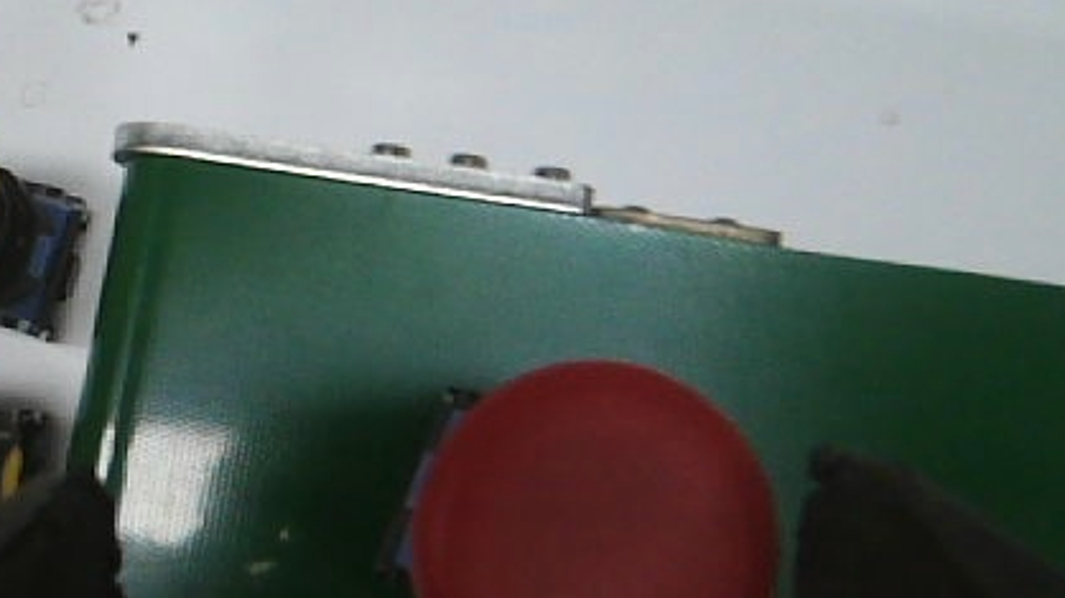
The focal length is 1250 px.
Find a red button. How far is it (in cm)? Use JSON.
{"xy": [597, 510], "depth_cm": 12.7}
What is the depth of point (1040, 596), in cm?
8.8
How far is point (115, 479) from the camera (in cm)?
19.8
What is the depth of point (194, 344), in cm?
20.1
